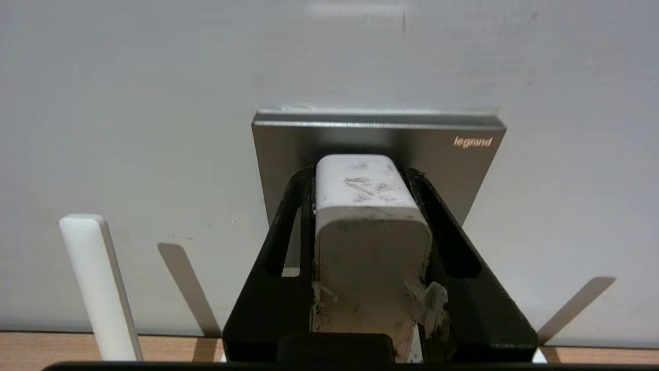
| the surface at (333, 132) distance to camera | 0.120 metres |
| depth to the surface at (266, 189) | 0.141 metres |
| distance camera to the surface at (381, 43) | 0.107 metres |
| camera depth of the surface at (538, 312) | 0.231 metres |
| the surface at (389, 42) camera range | 0.107 metres |
